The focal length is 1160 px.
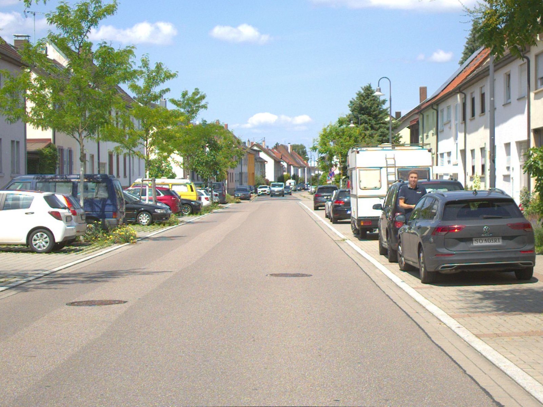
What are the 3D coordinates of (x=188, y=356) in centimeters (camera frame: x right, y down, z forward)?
(-76, 140, 1065)

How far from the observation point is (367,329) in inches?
513

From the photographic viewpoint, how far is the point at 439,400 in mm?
8588

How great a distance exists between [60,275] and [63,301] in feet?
18.0

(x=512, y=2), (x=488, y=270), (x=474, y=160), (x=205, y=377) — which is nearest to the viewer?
(x=205, y=377)

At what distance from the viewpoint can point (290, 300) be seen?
16.5 metres

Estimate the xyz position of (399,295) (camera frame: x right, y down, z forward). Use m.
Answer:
(1.94, 1.39, 17.54)

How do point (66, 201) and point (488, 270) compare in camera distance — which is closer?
point (488, 270)

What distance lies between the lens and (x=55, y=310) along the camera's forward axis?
15.1m

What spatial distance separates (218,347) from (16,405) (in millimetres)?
3382

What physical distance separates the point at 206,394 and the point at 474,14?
608 cm

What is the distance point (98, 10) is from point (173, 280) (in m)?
15.1

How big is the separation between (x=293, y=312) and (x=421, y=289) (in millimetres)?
4188

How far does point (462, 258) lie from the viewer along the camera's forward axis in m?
17.4

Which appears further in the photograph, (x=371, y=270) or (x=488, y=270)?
(x=371, y=270)

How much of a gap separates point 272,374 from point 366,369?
86cm

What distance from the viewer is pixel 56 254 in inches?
1106

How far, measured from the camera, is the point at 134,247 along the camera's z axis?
32212mm

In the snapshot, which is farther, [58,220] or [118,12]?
[118,12]

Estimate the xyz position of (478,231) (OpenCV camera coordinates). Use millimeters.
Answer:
(3101, 422, 17406)

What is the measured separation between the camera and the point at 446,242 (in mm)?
17454

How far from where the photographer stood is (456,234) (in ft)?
57.0

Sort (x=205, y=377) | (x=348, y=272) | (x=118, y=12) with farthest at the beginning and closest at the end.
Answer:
(x=118, y=12), (x=348, y=272), (x=205, y=377)
